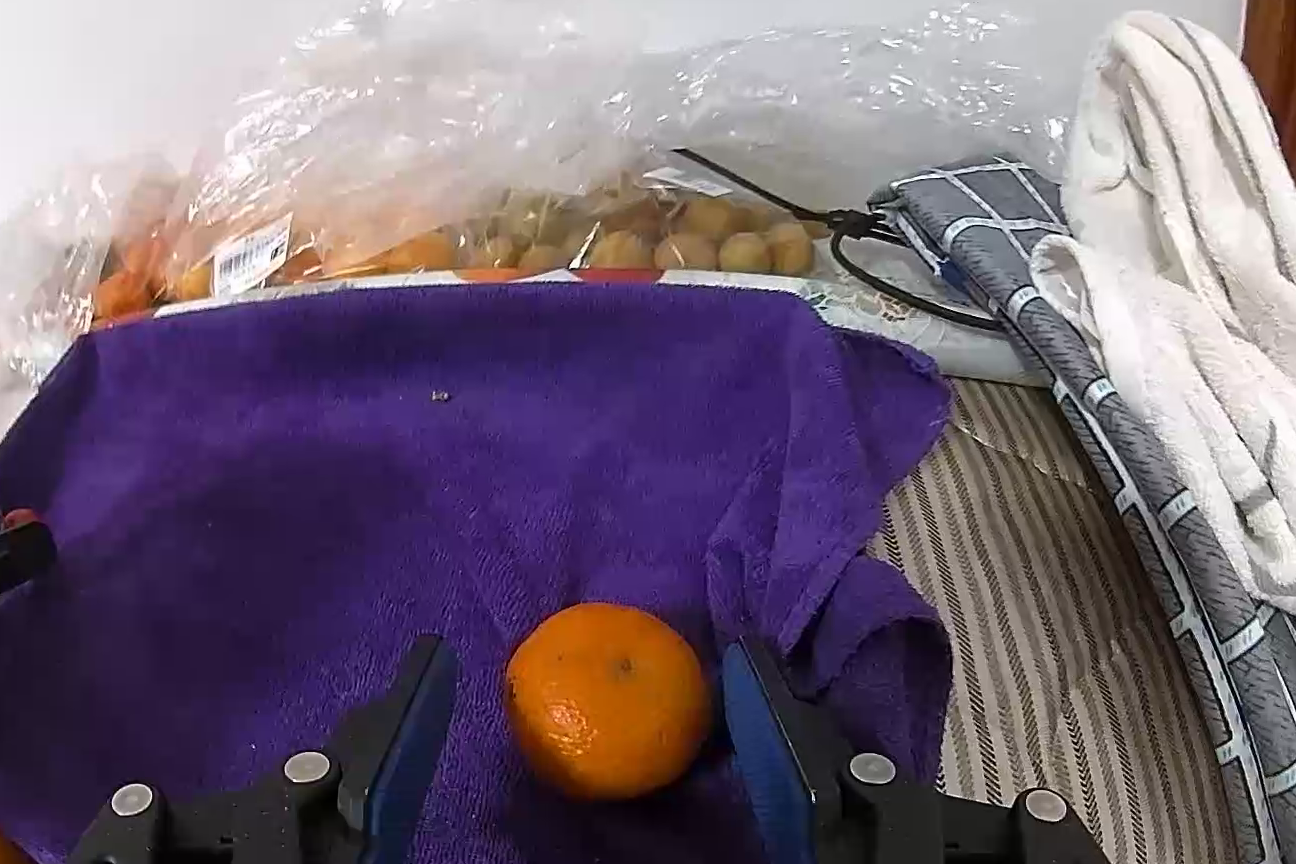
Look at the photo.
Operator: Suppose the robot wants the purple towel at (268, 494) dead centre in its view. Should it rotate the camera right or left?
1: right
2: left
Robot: 2: left
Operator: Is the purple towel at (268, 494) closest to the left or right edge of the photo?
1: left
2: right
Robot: 1: left
